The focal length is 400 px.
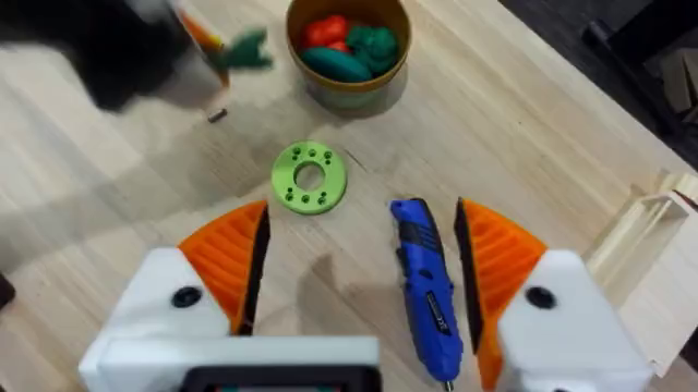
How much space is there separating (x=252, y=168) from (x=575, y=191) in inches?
16.37

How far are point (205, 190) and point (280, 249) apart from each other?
4.64 inches

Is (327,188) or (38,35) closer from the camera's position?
(38,35)

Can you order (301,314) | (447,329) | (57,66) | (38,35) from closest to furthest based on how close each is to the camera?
(38,35) < (447,329) < (301,314) < (57,66)

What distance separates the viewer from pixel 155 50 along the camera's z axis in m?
0.23

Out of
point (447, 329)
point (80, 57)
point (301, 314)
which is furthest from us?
point (301, 314)

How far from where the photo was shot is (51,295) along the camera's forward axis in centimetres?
45.0

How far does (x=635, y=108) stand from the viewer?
1530mm

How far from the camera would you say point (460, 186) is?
0.51 m

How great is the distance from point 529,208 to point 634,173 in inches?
6.18

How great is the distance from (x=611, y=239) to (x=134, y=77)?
1.779 ft

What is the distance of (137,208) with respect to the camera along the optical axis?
476 millimetres

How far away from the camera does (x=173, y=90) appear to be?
248mm

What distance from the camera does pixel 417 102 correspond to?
1.736 ft

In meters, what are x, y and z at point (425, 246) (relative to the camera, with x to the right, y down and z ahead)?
(0.081, 0.065, 0.450)

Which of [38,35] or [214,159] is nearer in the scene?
[38,35]

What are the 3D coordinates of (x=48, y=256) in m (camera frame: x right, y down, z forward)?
(-0.351, 0.077, 0.458)

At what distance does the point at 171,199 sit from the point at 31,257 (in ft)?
0.55

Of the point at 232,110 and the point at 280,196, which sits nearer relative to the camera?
the point at 280,196

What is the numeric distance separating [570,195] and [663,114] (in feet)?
4.28

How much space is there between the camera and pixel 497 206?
50.8cm

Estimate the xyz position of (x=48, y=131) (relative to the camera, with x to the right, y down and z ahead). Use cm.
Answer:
(-37.3, -7.1, 48.7)

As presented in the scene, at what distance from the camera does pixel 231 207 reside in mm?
483
